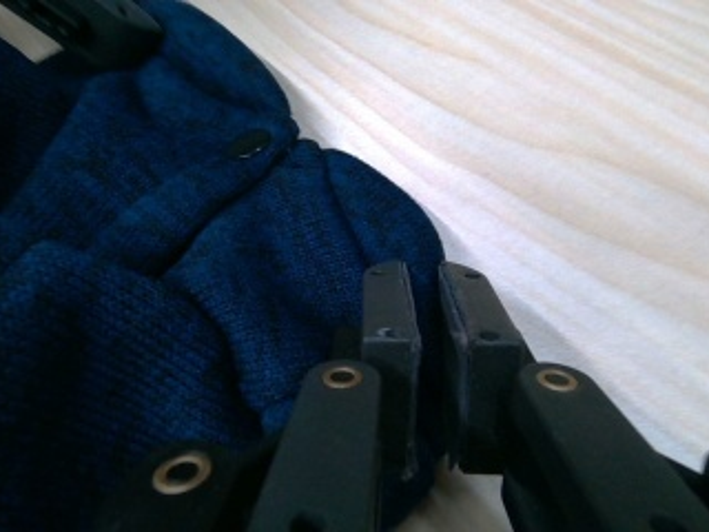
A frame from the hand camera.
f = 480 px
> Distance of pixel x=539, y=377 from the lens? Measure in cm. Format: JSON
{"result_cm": 6.7}
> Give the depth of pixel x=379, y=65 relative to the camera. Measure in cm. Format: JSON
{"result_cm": 15.7}
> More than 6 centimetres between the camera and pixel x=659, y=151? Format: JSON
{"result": true}
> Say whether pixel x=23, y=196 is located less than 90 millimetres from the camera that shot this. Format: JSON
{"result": false}
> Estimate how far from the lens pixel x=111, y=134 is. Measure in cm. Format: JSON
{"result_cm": 12.2}
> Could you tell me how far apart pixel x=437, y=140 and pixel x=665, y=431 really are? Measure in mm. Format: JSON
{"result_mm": 94}
